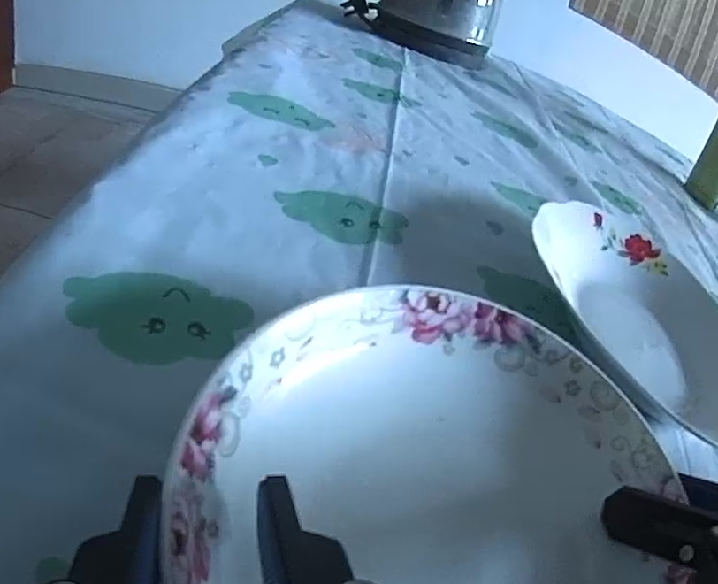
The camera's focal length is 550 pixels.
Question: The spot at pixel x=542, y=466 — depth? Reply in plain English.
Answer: It's roughly 17.7 centimeters from the lens.

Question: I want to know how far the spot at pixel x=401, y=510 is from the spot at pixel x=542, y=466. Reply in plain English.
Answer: I'd say 5.9 centimeters.

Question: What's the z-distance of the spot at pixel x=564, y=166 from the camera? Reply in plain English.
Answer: Roughly 45.2 centimeters from the viewpoint.

